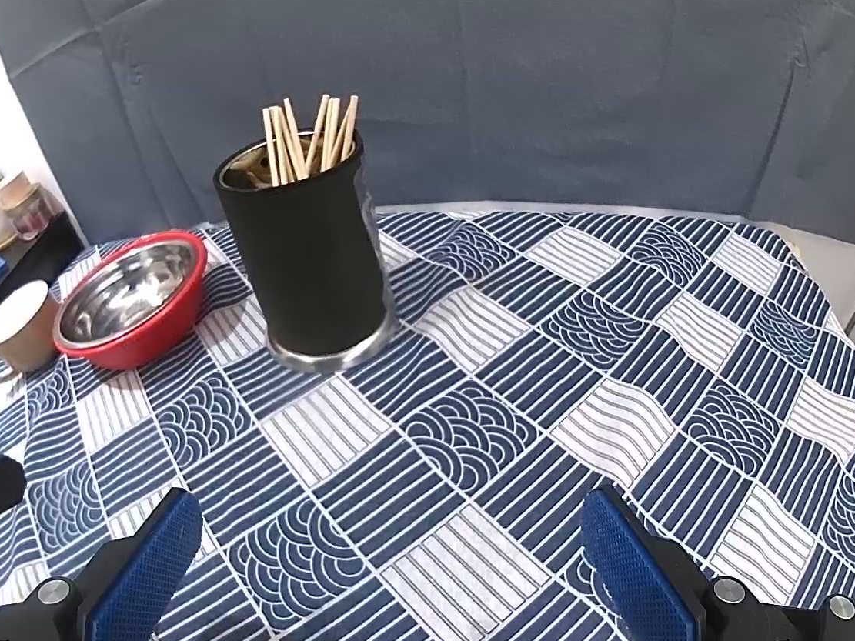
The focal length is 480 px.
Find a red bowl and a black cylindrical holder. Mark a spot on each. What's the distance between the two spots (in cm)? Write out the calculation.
Red bowl: at (133, 301), depth ≈ 45.1 cm
Black cylindrical holder: at (310, 266), depth ≈ 31.3 cm
Offset across the image ≈ 21.6 cm
Depth offset = 45.1 - 31.3 = 13.8 cm
Distance = √(offset across the image² + depth offset²) = √(21.6² + 13.8²) = 25.6 cm
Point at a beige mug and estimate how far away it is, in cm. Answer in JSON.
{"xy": [18, 324], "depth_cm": 39.5}
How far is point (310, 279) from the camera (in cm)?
32.1
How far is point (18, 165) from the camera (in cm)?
51.3
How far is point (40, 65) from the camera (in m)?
0.39
